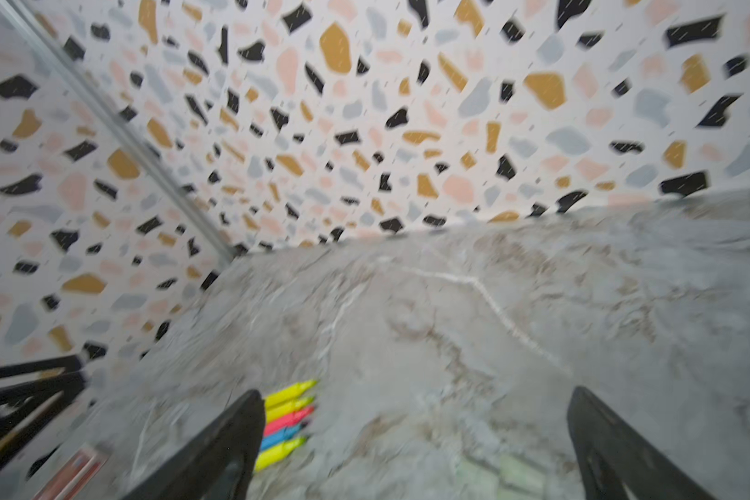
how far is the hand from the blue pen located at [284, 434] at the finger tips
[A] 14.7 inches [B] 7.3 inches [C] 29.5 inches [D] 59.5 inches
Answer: A
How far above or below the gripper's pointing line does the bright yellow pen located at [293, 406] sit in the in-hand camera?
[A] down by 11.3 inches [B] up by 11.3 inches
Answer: A
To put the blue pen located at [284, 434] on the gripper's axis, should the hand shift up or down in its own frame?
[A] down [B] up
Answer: A
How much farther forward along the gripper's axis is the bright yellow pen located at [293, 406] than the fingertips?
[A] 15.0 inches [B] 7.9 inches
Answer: B
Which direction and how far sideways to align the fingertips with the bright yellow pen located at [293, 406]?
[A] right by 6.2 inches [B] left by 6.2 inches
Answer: B
